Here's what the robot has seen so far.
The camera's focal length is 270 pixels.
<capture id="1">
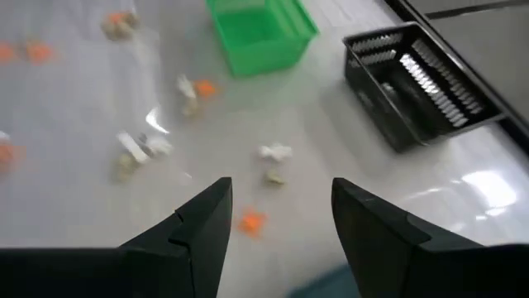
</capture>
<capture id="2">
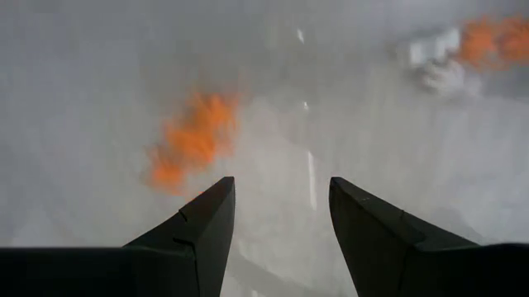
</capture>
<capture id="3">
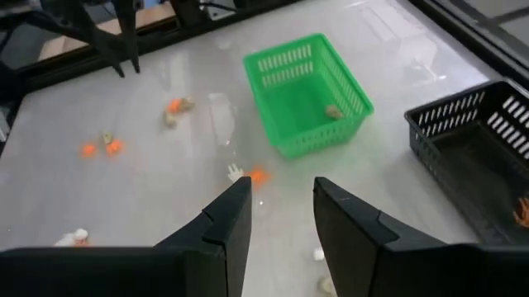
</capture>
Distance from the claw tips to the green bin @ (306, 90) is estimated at 29.4 centimetres.
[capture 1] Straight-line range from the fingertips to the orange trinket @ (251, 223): 15.9 centimetres.
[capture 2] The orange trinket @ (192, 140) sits 7.1 centimetres from the gripper's fingertips.
